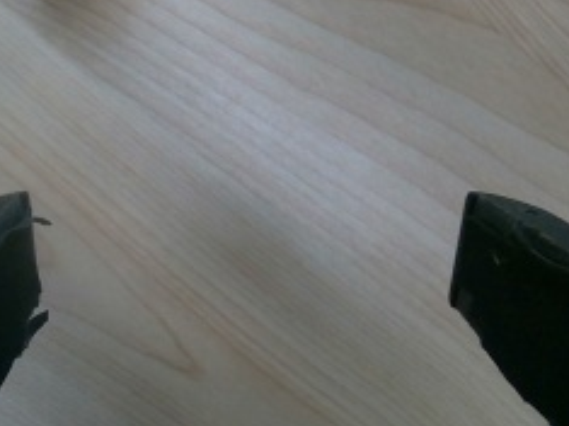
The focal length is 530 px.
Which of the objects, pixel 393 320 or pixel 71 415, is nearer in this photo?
pixel 71 415

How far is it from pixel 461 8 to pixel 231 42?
0.236ft

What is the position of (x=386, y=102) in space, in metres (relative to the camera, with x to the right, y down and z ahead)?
(0.029, -0.033, 0.161)

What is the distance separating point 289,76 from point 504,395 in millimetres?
117

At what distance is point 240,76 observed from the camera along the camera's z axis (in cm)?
14.8

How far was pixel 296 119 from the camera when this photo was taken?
0.153 m

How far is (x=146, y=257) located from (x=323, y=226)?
52 millimetres

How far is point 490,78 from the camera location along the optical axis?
0.170 meters

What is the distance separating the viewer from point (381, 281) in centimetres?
16.2

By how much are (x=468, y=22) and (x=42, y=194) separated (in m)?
0.135

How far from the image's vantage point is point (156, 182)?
0.143 meters

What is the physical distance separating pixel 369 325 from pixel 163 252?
64mm

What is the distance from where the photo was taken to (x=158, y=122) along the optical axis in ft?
0.467

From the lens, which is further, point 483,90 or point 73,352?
point 483,90

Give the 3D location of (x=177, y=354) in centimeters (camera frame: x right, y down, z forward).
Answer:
(-3.0, 4.0, 14.6)

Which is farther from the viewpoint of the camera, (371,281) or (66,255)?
(371,281)

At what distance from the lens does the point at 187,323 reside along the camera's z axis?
14.6 cm

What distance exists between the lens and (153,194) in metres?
0.143

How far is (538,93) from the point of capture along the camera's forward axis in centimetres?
17.4

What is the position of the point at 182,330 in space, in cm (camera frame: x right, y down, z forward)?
(-2.9, 3.3, 14.6)

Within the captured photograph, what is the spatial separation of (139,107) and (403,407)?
4.60 inches
